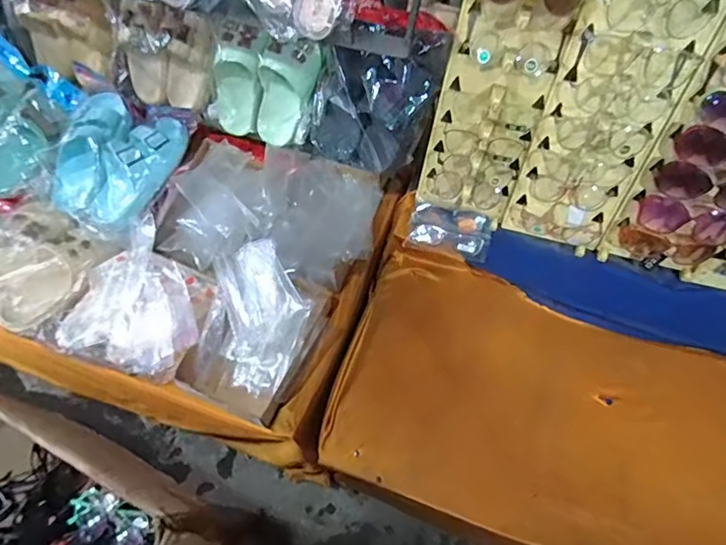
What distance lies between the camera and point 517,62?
676mm

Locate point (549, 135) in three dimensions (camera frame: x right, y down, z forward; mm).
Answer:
(294, -216, 737)

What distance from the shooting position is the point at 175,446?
53.94 inches

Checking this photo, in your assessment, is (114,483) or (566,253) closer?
(114,483)

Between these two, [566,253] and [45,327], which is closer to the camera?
[45,327]

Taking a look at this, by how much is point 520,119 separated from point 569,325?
36.8 centimetres

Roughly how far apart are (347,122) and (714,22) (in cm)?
52.0

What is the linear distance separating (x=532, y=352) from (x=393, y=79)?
0.51 m

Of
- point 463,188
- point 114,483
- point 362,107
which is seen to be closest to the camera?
point 114,483

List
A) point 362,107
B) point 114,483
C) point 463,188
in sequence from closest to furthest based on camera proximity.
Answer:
point 114,483 → point 362,107 → point 463,188

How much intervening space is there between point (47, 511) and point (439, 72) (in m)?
0.95

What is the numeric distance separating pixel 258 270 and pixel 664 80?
0.64m

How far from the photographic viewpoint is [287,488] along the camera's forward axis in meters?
1.30

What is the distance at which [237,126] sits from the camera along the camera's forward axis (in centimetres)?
87.7

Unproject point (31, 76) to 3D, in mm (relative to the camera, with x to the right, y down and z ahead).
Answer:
(-660, -391, 928)

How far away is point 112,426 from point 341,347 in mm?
938

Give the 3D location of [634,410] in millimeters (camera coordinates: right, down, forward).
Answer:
(450, 229, 773)

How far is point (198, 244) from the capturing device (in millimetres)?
741

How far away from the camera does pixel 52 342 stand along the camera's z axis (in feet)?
2.48

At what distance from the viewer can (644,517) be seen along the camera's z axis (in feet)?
2.35

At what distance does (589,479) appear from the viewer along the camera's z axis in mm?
753

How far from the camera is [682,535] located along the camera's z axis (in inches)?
27.79

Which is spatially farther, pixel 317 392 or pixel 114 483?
pixel 317 392
